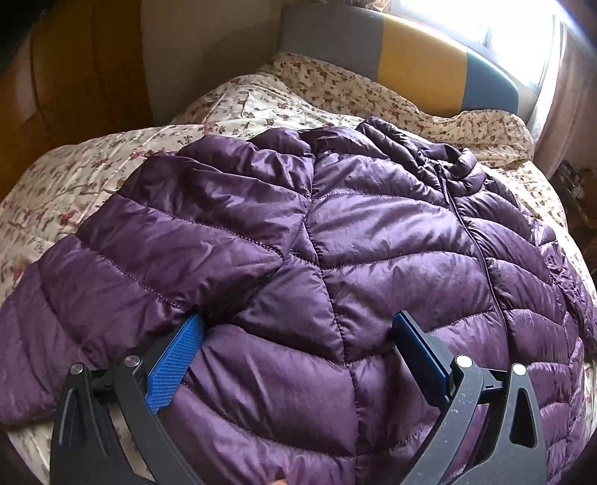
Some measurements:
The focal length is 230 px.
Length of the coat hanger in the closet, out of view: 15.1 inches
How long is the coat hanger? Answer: The coat hanger is 15.1 inches long.
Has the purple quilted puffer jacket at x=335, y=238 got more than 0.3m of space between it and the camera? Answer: no
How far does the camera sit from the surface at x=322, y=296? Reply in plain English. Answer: Along the camera's viewing axis, the surface at x=322, y=296 is 0.112m out.
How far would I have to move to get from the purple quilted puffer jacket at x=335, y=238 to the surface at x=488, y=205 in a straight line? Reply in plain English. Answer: distance from the purple quilted puffer jacket at x=335, y=238 to the surface at x=488, y=205 is roughly 0.225m
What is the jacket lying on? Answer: The jacket is lying on a bed with floral bedding.
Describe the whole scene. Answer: A purple quilted jacket is spread out on a bed covered with floral fabric. Behind it is a rounded panel with grey, yellow and blue sections, near a bright window with a curtain. Two dark gripper fingers with blue pads reach in from the bottom edge.
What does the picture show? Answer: The picture shows a purple puffer jacket laid out on a floral-covered bed, with a gripper's two blue-padded fingers in front of it.
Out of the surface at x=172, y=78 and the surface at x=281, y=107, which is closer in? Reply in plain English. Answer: Of the surface at x=281, y=107 and the surface at x=172, y=78, the one nearer the lens is the surface at x=281, y=107.
